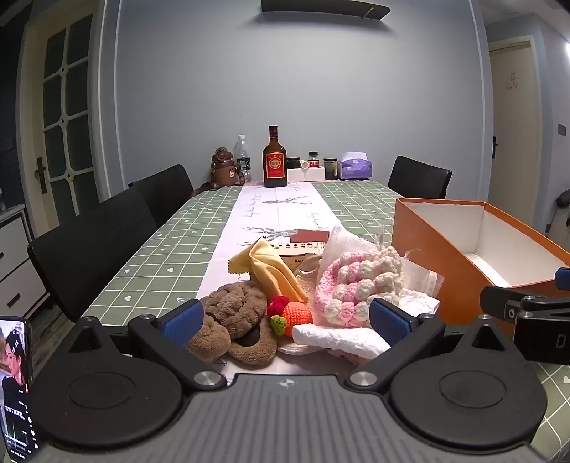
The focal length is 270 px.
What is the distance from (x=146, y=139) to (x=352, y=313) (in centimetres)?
129.2

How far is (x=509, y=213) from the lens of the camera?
1977 mm

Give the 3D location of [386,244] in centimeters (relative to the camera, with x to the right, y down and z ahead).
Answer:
(21.5, 1.3, 54.8)

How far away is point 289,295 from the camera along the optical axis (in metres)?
0.337

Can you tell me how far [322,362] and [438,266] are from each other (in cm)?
18.1

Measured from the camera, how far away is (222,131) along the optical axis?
114.9 centimetres

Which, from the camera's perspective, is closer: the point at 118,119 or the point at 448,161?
the point at 118,119

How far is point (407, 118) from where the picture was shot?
1.169m

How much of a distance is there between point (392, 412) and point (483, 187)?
1800 mm

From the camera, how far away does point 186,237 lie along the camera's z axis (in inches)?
24.72

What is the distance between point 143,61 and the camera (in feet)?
3.175

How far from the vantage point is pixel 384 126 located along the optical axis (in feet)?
3.879

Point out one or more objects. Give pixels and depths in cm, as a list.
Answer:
- counter (160, 256): 52.9 cm

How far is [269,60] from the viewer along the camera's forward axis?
103.4 centimetres

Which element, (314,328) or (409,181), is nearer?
(314,328)

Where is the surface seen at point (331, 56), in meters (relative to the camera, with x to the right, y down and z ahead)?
(0.211, -0.862, 1.038)

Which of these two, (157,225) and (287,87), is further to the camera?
(287,87)

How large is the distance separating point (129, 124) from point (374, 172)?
1275 millimetres
